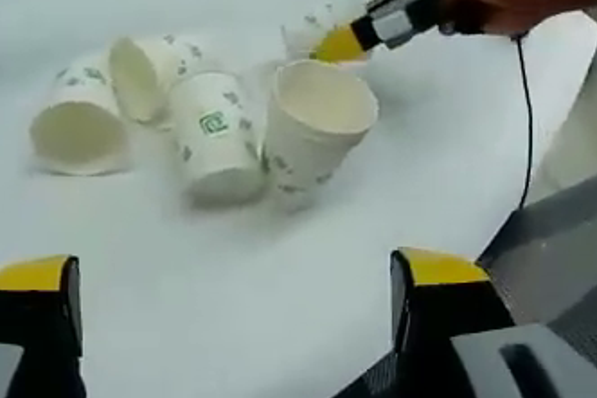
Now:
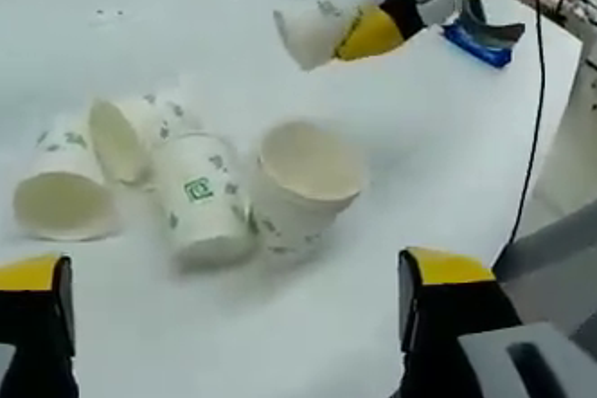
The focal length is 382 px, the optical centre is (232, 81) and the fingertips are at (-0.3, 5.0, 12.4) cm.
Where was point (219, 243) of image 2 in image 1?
[232, 176]
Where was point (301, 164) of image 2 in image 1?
[314, 98]
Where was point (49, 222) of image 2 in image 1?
[64, 156]
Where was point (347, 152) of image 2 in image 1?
[360, 87]
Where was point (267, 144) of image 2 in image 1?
[281, 82]
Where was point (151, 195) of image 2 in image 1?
[166, 134]
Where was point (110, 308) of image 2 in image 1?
[120, 240]
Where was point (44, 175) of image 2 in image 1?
[61, 105]
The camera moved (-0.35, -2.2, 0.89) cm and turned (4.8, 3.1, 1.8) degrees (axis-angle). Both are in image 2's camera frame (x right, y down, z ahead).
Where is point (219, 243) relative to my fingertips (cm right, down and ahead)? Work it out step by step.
Match in image 1: (232, 176)
Lens distortion: too large to triangulate
Estimated depth ≈ 24.2 cm
Right of the camera ≈ -0.9 cm
Down from the camera ≈ 10.9 cm
Offset = (right, down, depth) − fingertips = (-0.9, 10.9, 24.2) − (-0.3, 5.0, 12.4) = (-0.6, 5.9, 11.8) cm
Is that point where the fingertips would close? no
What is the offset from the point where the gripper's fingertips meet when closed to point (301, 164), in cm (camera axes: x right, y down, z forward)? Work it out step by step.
Match in image 1: (314, 98)
Lens distortion: too large to triangulate
Estimated depth ≈ 23.9 cm
Right of the camera = (x − centre x) × depth / focal length = (301 − 232) × 23.9 / 382 = 4.3 cm
Down from the camera = (y − centre y) × depth / focal length = (164 − 81) × 23.9 / 382 = 5.2 cm
Offset = (right, down, depth) − fingertips = (4.3, 5.2, 23.9) − (-0.3, 5.0, 12.4) = (4.6, 0.2, 11.5) cm
Is that point where the fingertips would close? no
